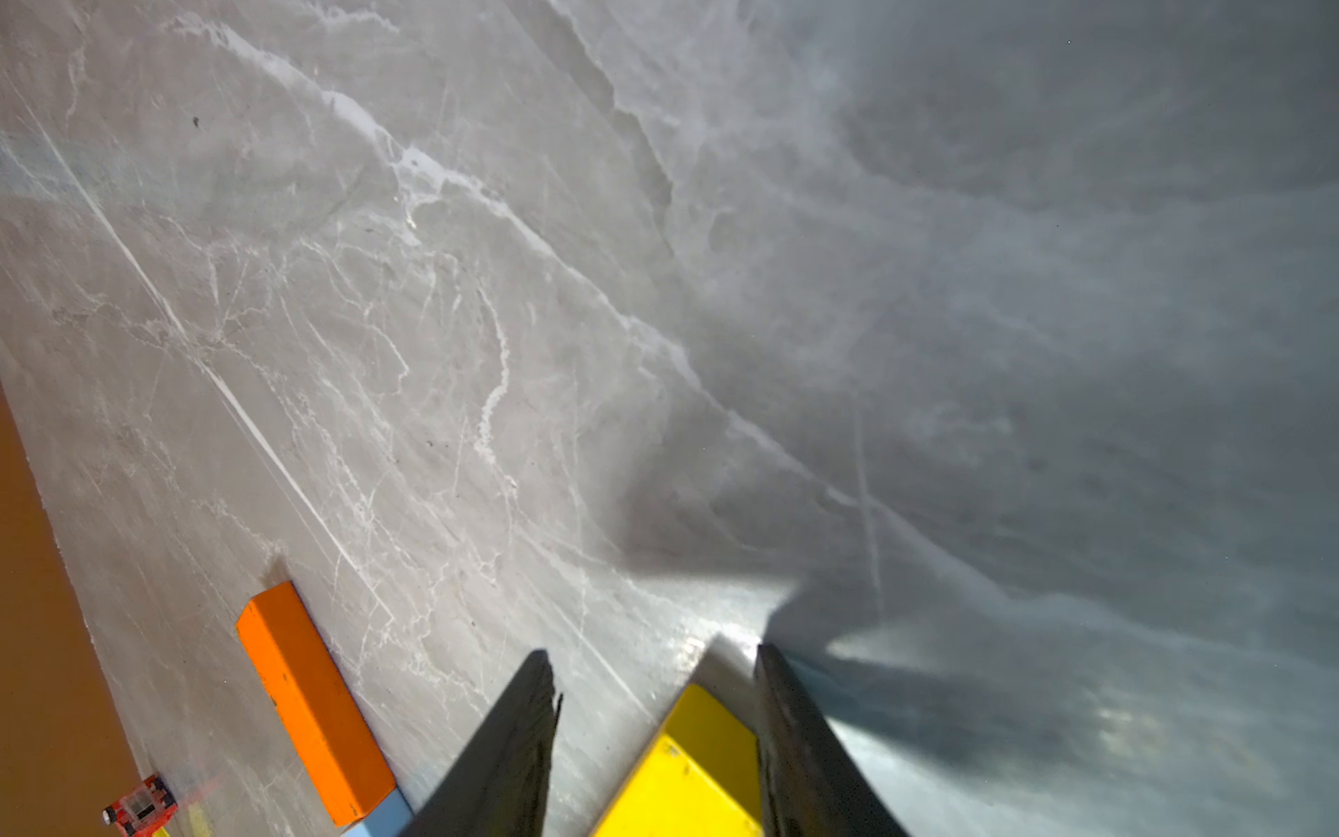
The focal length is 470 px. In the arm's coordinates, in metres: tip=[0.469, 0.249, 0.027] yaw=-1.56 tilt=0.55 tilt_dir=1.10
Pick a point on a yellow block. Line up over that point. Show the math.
Yellow block: pixel (690, 789)
Where the gripper would land: (683, 640)
Gap right in the image ≈ 0.009 m
Gap up in the image ≈ -0.019 m
Image right, in the arm's axes = (cos(yaw), sin(yaw)) = (cos(-1.56), sin(-1.56)) = (0.011, -1.000)
Image up, in the arm's axes = (-sin(yaw), cos(yaw)) = (1.000, 0.011)
Move = gap right × image right + gap up × image up = 0.009 × (0.011, -1.000) + (-0.019) × (1.000, 0.011) = (-0.019, -0.009) m
New position = tip + move = (0.469, 0.249) + (-0.019, -0.009) = (0.450, 0.240) m
Length of the move = √((-0.019)² + (-0.009)²) = 0.021 m
Lined up before moving (within 0.02 m)? 0.021 ≥ 0.02, so no
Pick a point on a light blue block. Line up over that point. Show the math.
Light blue block: pixel (392, 809)
Where the gripper would land: (683, 640)
Gap right in the image ≈ -0.118 m
Gap up in the image ≈ -0.109 m
Image right, in the arm's axes = (cos(yaw), sin(yaw)) = (cos(-1.56), sin(-1.56)) = (0.011, -1.000)
Image up, in the arm's axes = (-sin(yaw), cos(yaw)) = (1.000, 0.011)
Move = gap right × image right + gap up × image up = -0.118 × (0.011, -1.000) + (-0.109) × (1.000, 0.011) = (-0.110, 0.117) m
New position = tip + move = (0.469, 0.249) + (-0.110, 0.117) = (0.359, 0.366) m
Length of the move = √((-0.110)² + 0.117²) = 0.161 m
Lined up before moving (within 0.02 m)? 0.161 ≥ 0.02, so no
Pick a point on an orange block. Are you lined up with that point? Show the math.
Orange block: pixel (300, 675)
Where the gripper would land: (683, 640)
Gap right in the image ≈ -0.157 m
Gap up in the image ≈ -0.064 m
Image right, in the arm's axes = (cos(yaw), sin(yaw)) = (cos(-1.56), sin(-1.56)) = (0.011, -1.000)
Image up, in the arm's axes = (-sin(yaw), cos(yaw)) = (1.000, 0.011)
Move = gap right × image right + gap up × image up = -0.157 × (0.011, -1.000) + (-0.064) × (1.000, 0.011) = (-0.066, 0.156) m
New position = tip + move = (0.469, 0.249) + (-0.066, 0.156) = (0.403, 0.405) m
Length of the move = √((-0.066)² + 0.156²) = 0.169 m
Lined up (within 0.02 m)? 0.169 ≥ 0.02, so no
